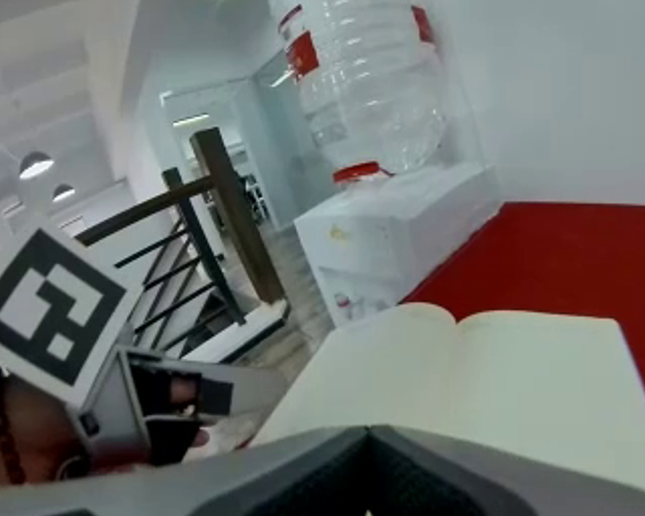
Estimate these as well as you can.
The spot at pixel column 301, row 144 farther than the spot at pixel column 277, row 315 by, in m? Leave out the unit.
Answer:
2.27
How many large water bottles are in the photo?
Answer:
Just one
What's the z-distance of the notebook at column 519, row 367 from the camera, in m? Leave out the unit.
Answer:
0.18
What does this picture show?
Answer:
A tilted indoor view shows an open blank book by a red surface, a water dispenser with a big clear bottle, a stair railing, and a gripper with a black-and-white marker.
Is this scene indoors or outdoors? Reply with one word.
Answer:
Indoors
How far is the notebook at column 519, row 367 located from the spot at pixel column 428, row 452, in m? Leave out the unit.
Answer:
0.16
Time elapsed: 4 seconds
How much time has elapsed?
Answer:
4 seconds
